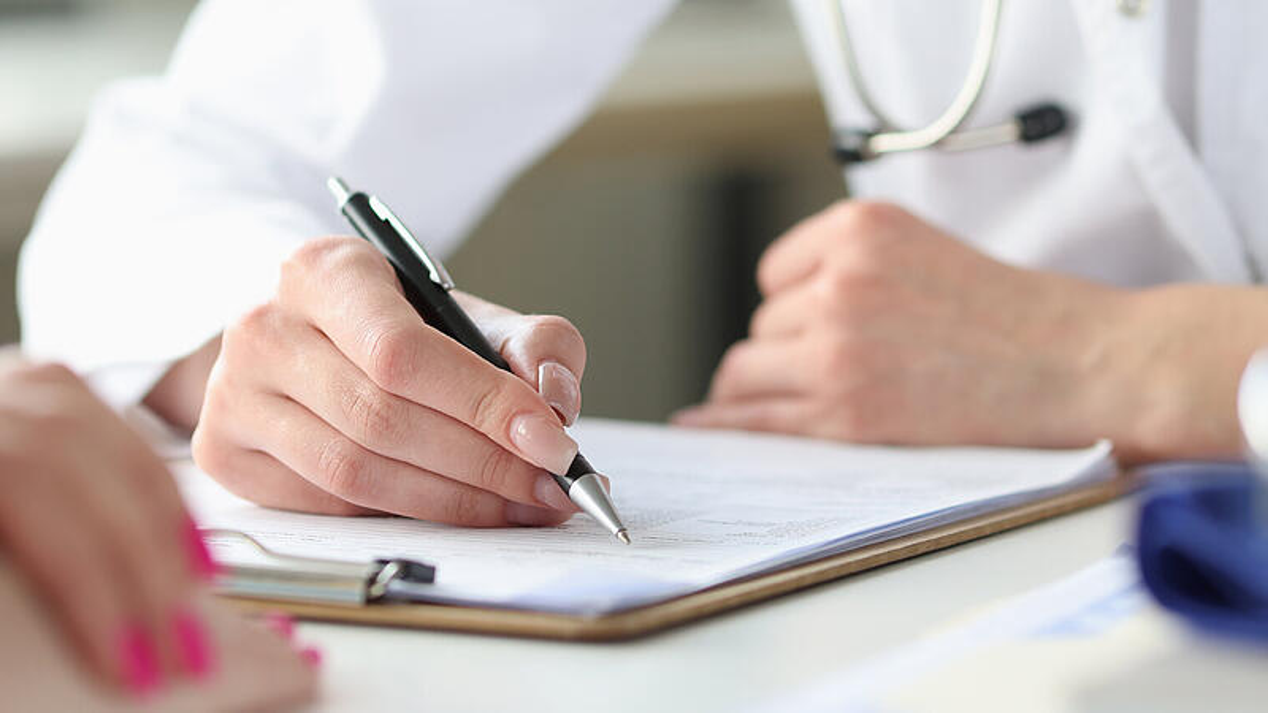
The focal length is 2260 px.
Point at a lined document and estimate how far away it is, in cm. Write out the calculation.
Pixel: (677, 515)
Opposite edges: (221, 553), (1115, 471)
Size in pixels = sqrt((1115 - 221)^2 + (553 - 471)^2) = 898 px
Physical size: about 26.4 cm
Distance = focal length * physical size / size in pixels = 2260 * 26.4 / 898 = 66.4 cm
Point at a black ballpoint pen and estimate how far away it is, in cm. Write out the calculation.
Pixel: (457, 324)
Opposite edges: (336, 178), (628, 542)
Size in pixels = sqrt((628 - 336)^2 + (542 - 178)^2) = 467 px
Physical size: about 14.4 cm
Distance = focal length * physical size / size in pixels = 2260 * 14.4 / 467 = 69.7 cm
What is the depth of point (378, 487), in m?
0.675
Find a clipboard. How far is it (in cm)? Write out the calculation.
Pixel: (679, 606)
Opposite edges: (222, 593), (1135, 485)
Size in pixels = sqrt((1135 - 222)^2 + (593 - 485)^2) = 919 px
Physical size: about 23.2 cm
Distance = focal length * physical size / size in pixels = 2260 * 23.2 / 919 = 57.1 cm
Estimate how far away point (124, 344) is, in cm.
87.9
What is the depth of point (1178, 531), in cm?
52.0
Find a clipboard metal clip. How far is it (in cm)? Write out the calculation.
Pixel: (313, 575)
Opposite edges: (219, 569), (435, 582)
Size in pixels = sqrt((435 - 219)^2 + (582 - 569)^2) = 216 px
Physical size: about 5.5 cm
Distance = focal length * physical size / size in pixels = 2260 * 5.5 / 216 = 57.5 cm
